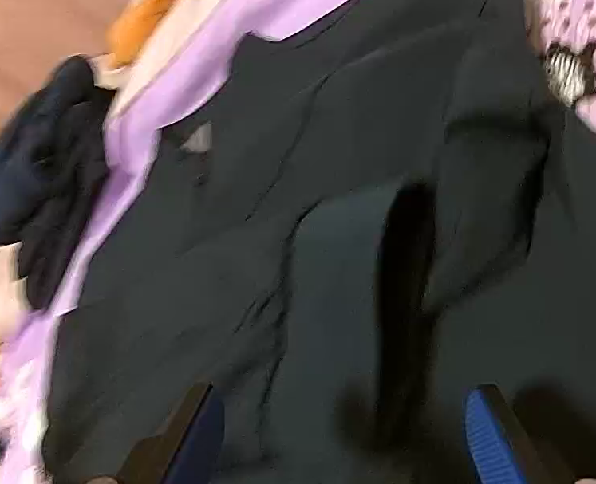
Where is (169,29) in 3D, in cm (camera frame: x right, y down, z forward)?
(-16.6, -26.8, 56.5)

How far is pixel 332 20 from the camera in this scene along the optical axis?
342mm

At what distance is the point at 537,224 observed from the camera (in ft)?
0.486

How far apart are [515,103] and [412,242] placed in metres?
0.059

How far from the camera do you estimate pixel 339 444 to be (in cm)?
15.7

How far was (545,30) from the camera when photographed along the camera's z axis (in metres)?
0.194

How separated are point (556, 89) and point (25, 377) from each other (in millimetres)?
804

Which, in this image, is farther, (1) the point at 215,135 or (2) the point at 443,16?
(1) the point at 215,135

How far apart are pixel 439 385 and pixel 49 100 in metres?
0.651

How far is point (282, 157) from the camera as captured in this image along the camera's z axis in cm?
27.5

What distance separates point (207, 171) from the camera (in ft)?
1.286

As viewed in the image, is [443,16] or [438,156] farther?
[443,16]

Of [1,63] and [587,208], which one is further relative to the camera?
[1,63]

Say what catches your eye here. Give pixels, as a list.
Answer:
- freed sleeve (347, 293)

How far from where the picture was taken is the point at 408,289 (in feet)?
0.521

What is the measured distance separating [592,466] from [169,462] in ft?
0.332

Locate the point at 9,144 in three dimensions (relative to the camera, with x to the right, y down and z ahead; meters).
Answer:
(-0.412, -0.141, 0.600)

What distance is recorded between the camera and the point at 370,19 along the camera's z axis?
27.7 centimetres
